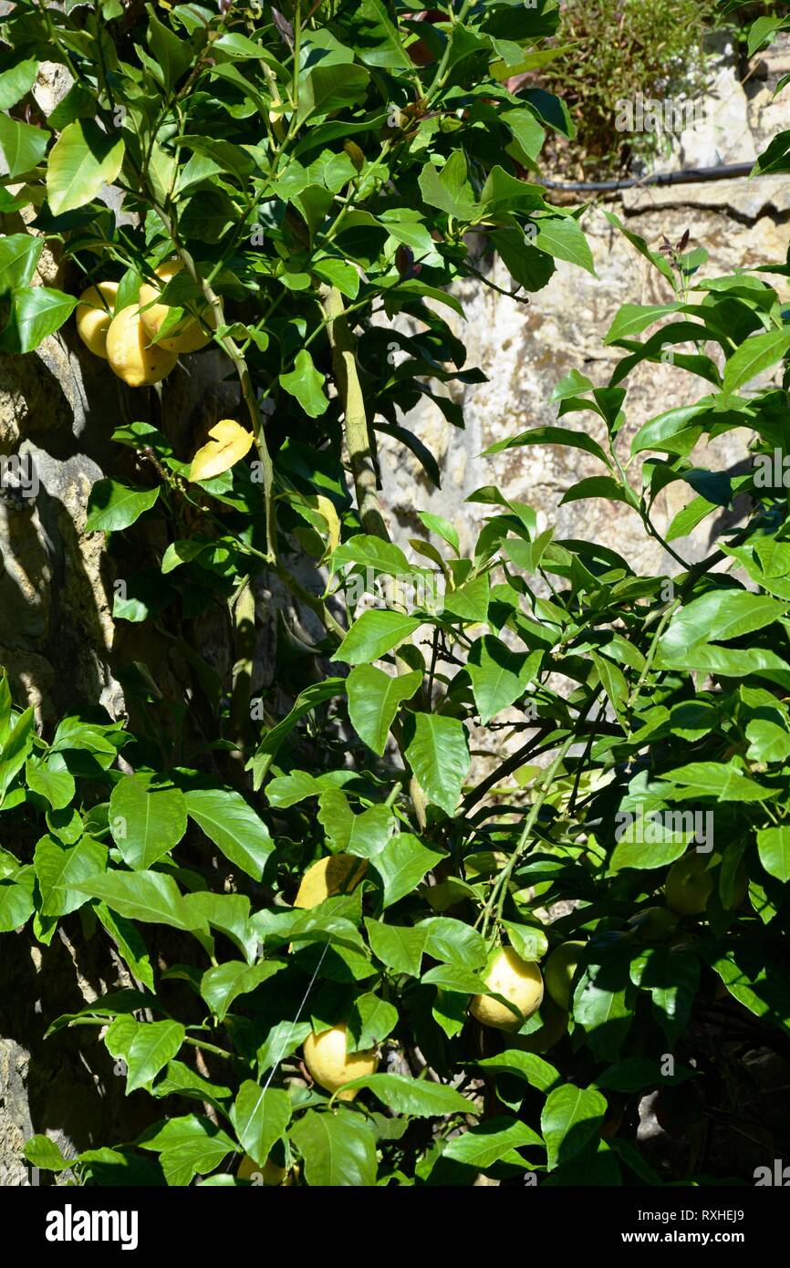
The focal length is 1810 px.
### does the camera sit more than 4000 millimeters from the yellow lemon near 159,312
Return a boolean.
false

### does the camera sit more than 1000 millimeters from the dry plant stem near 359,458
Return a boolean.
true

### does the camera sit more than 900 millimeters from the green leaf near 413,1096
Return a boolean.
true

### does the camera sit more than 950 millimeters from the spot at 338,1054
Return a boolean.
true

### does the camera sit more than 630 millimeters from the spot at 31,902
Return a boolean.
true

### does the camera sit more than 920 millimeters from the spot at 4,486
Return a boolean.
true

